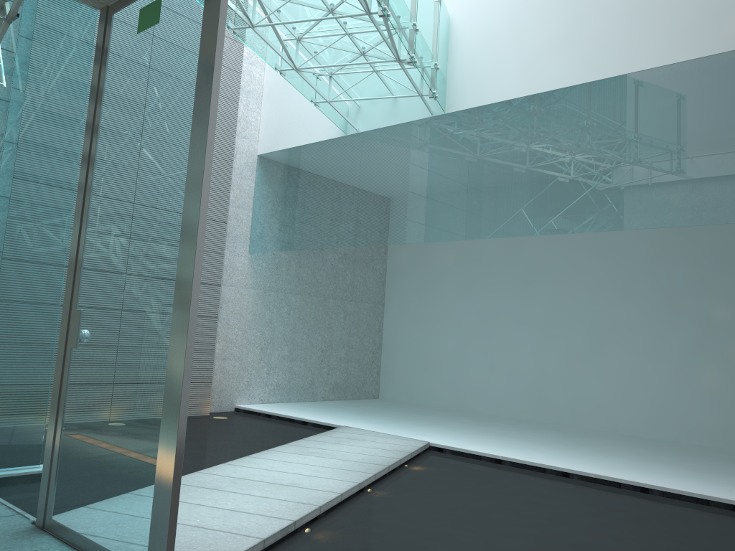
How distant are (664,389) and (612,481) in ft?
7.79

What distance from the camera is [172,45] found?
221 cm

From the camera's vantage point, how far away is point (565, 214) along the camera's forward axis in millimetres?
4454

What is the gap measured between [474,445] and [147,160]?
3624mm

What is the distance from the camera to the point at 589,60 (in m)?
4.49

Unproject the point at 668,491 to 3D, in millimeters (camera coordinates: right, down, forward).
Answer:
(1785, 1414, 3772)

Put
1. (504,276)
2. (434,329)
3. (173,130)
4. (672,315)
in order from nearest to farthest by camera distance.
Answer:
(173,130)
(672,315)
(504,276)
(434,329)

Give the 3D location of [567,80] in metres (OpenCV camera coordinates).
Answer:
(1.44, -1.25, 4.59)

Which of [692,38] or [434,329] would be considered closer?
[692,38]

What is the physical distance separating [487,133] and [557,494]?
2681 mm

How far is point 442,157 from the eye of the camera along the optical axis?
523 centimetres

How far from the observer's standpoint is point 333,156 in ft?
20.0

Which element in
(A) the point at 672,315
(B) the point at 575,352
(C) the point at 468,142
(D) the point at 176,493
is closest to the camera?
(D) the point at 176,493

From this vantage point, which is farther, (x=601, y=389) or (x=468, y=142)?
(x=601, y=389)

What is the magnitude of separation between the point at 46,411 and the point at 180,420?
3.03 ft

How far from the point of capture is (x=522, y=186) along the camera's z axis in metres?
4.70

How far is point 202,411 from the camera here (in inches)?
236

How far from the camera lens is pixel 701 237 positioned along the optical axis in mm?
5971

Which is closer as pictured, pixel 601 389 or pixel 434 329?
pixel 601 389

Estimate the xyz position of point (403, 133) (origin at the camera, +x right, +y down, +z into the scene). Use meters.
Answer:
(0.31, -1.05, 5.55)

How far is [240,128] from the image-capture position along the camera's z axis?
22.0ft

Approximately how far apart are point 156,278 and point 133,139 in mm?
566

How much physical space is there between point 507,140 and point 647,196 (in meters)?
1.16
